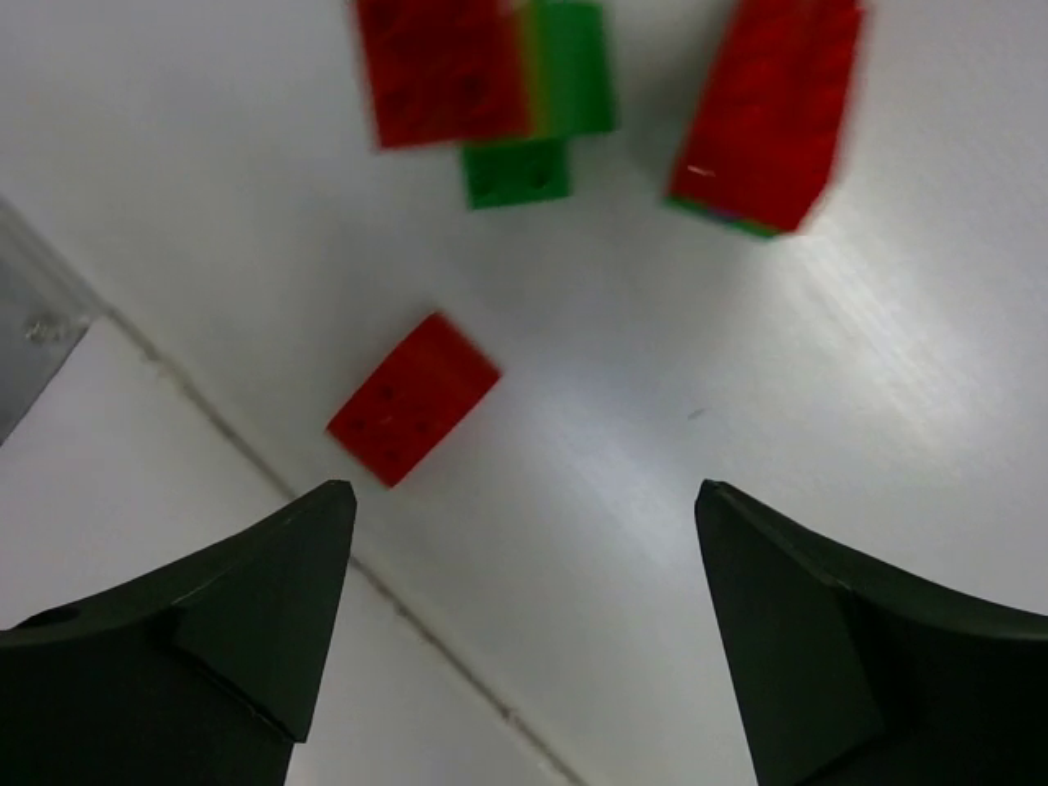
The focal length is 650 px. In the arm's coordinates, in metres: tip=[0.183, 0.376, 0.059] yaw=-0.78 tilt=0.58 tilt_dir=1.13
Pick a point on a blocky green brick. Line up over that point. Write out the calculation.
Blocky green brick: at (508, 172)
Spot straight below the gripper: (572, 399)
Offset right in the image ≈ -0.018 m
Offset up in the image ≈ 0.072 m
Image right, in the arm's axes = (cos(yaw), sin(yaw)) = (cos(-0.78), sin(-0.78)) = (0.711, -0.703)
Image up, in the arm's axes = (-sin(yaw), cos(yaw)) = (0.703, 0.711)
Move = offset right × image right + offset up × image up = -0.018 × (0.711, -0.703) + 0.072 × (0.703, 0.711) = (0.038, 0.064) m
New position = tip + move = (0.183, 0.376) + (0.038, 0.064) = (0.221, 0.440) m
Distance to move = √(0.038² + 0.064²) = 0.074 m
Lined up before the move (within 0.02 m)? 0.074 ≥ 0.02, so no
